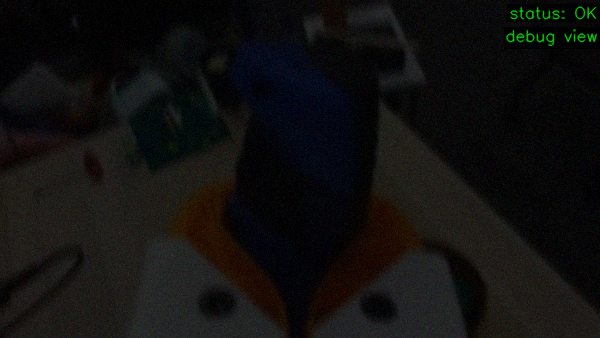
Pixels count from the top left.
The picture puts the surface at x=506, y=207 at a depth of 76 inches.
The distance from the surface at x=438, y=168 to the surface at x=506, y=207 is 50 inches.
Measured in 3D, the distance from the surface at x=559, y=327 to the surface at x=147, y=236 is 23 inches.
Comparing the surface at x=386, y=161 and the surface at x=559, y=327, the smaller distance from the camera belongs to the surface at x=559, y=327.
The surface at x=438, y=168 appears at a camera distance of 32 inches.
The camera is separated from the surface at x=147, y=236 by 31 inches.
